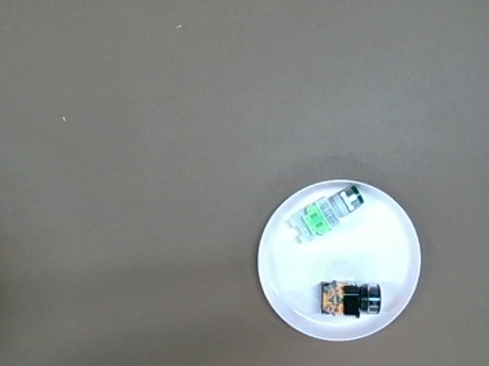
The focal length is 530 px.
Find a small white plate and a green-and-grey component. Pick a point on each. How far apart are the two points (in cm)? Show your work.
Small white plate: pixel (373, 248), depth ≈ 61.2 cm
Green-and-grey component: pixel (312, 221), depth ≈ 58.0 cm
Offset across the image ≈ 7.9 cm
Depth offset = 61.2 - 58.0 = 3.2 cm
Straight-line distance = √(offset across the image² + depth offset²) = √(7.9² + 3.2²) = 8.5 cm
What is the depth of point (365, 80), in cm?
59.1
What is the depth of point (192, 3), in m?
0.583
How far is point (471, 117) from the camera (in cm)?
59.6
